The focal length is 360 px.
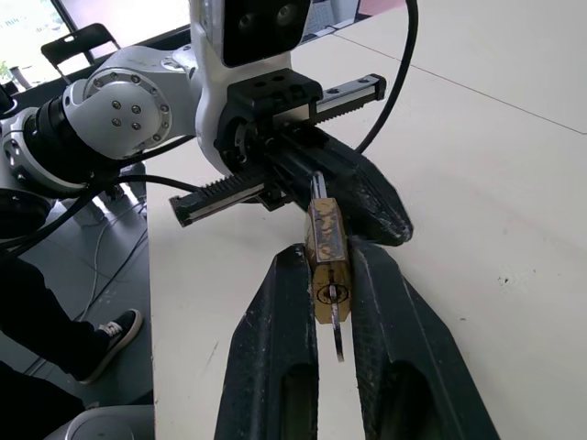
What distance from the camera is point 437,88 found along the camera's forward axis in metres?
0.42

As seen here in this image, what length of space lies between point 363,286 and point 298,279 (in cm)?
1.4

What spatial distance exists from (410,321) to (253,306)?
1.19 inches

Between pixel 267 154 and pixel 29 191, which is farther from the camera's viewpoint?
pixel 29 191

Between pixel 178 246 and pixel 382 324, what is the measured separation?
29.8 centimetres

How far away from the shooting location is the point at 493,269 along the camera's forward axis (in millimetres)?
231

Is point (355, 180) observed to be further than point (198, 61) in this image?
No

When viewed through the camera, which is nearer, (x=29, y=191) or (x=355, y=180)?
(x=355, y=180)

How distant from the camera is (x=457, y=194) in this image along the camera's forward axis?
11.30 inches

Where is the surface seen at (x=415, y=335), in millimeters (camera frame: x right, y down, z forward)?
(22, 20, 64)

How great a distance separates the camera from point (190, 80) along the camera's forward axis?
0.22m

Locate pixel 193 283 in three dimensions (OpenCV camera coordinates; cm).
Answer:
(-8.0, 5.3, 29.9)

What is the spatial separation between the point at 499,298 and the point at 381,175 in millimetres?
135

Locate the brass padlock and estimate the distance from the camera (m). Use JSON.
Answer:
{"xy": [326, 252], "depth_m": 0.088}

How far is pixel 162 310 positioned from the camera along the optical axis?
28.9cm

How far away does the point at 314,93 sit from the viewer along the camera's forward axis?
175 mm

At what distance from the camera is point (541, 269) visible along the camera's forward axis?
8.73 inches

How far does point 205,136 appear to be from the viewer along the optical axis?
0.19 meters
